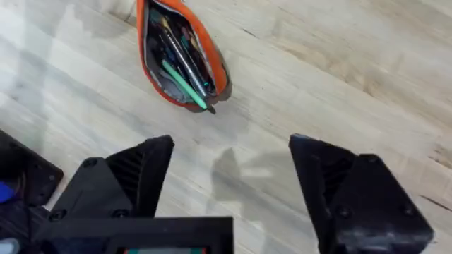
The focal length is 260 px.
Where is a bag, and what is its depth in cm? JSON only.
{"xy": [179, 60], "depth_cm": 41.5}
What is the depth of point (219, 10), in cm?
46.1
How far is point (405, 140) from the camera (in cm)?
41.3
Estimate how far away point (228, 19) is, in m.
0.458
